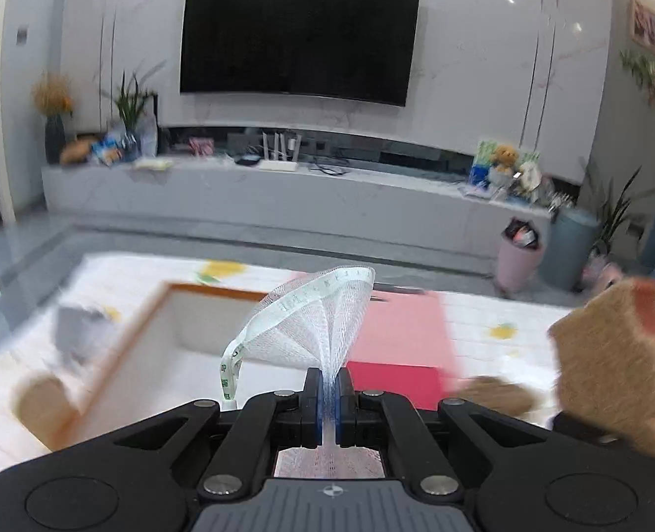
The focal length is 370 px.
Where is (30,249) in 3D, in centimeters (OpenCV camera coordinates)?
(-161.4, -11.8, 154.3)

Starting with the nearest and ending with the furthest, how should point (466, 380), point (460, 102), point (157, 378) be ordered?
point (157, 378)
point (466, 380)
point (460, 102)

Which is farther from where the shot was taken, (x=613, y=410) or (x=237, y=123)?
(x=237, y=123)

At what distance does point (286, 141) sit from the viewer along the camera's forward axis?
6.231 ft

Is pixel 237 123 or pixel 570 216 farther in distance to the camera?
pixel 237 123

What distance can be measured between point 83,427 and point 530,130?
2.205 meters

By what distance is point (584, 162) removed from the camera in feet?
5.832

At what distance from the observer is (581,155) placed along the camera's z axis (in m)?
1.761

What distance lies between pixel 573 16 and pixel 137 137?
262.0cm

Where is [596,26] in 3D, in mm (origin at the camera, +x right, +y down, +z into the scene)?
(1535, -1424, 1370)

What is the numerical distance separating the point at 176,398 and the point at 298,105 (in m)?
1.758

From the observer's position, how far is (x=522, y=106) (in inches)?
66.77

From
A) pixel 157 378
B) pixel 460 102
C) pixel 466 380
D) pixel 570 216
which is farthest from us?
pixel 460 102

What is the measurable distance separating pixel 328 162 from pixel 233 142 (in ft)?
1.791

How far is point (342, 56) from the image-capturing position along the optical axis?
5.314ft

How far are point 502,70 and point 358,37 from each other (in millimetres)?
779

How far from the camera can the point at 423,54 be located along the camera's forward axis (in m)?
1.643

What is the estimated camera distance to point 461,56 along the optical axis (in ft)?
5.315

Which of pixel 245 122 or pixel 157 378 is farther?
pixel 245 122

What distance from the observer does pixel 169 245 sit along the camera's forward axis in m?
1.670

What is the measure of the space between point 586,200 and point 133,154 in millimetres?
2727

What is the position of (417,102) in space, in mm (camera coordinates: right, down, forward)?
(466, -858, 1775)

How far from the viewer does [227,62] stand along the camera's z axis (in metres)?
1.671
